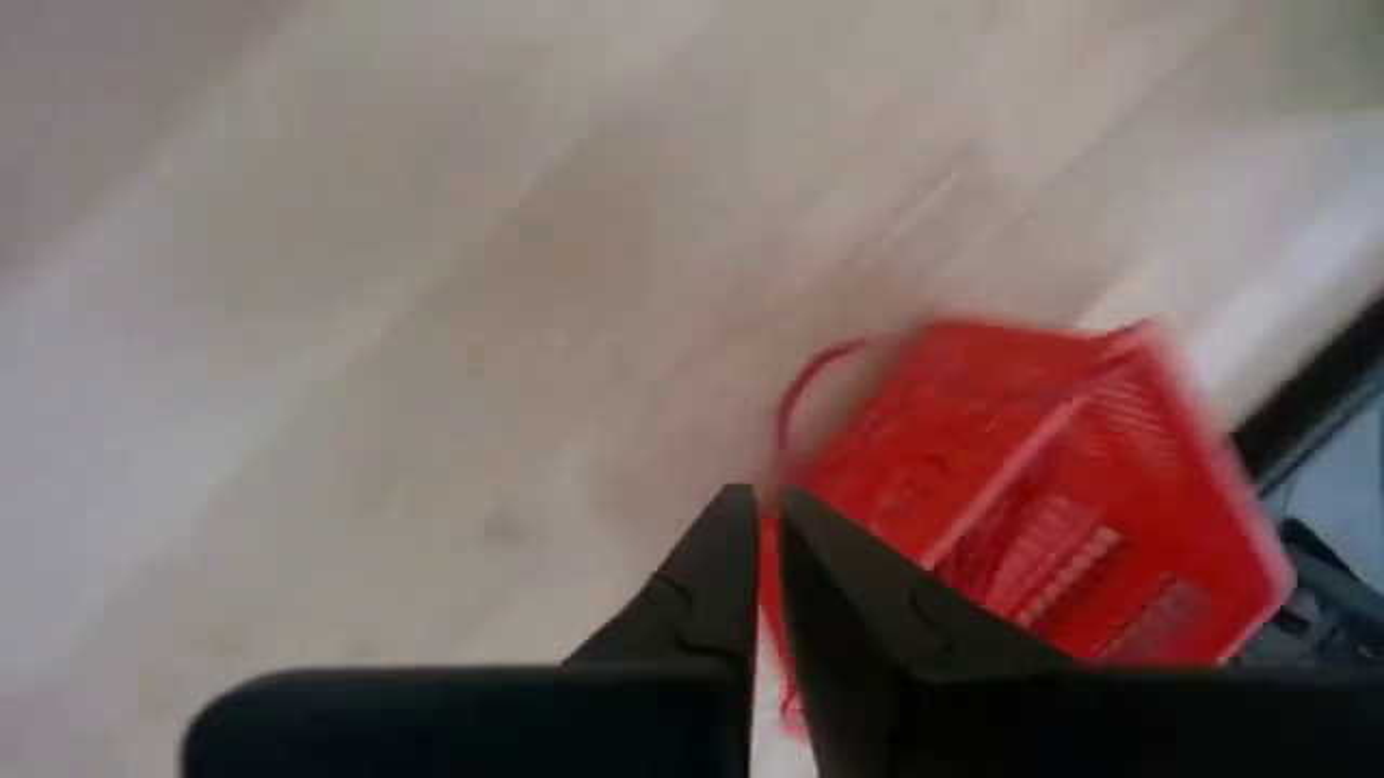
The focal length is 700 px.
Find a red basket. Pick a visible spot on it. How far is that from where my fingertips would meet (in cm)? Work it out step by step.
Where the fingertips would meet: pixel (764, 511), depth ≈ 10.9 cm
Red basket: pixel (978, 498), depth ≈ 15.7 cm
Forward = object depth − fingertip depth = 15.7 − 10.9 = 4.8 cm
Right of the fingertips ≈ 5.3 cm
Down from the fingertips ≈ 0.5 cm
Straight-line distance = √(forward² + right² + down²) = √(4.8² + 5.3² + 0.5²) = 7.2 cm
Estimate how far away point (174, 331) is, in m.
0.129
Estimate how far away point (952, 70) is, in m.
0.173
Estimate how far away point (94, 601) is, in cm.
14.1
